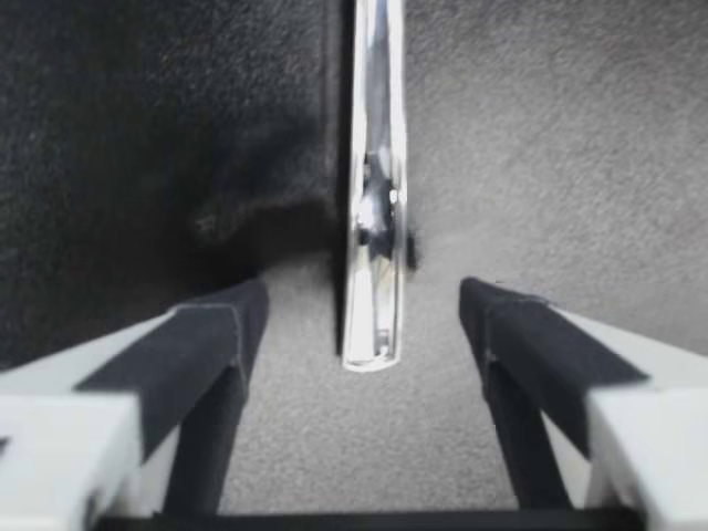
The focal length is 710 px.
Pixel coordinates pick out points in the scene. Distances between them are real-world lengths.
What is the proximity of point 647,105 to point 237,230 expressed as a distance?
103 mm

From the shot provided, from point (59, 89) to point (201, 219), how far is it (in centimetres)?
3.8

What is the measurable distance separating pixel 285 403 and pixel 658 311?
0.345ft

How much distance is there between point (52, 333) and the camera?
15.4cm

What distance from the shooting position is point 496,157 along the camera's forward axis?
167mm

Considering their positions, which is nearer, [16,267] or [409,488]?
[16,267]

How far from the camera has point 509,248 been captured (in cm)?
17.6

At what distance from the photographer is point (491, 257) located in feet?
0.577

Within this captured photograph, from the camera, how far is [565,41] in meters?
0.161

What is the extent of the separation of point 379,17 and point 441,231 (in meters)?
0.052

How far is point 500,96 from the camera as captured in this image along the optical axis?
6.36 inches

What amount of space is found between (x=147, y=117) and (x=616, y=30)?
10.7 cm

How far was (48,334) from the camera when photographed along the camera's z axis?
0.154 metres

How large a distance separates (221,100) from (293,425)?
83 mm

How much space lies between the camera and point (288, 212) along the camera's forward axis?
0.158m

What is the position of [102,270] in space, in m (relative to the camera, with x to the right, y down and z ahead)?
(-0.059, 0.002, 0.152)

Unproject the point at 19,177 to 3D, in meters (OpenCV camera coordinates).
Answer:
(-0.071, -0.017, 0.141)

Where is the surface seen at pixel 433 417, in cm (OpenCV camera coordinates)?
(1.5, 4.2, 18.9)

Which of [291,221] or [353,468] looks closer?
[291,221]

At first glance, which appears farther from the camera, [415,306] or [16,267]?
[415,306]

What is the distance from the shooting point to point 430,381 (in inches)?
7.27
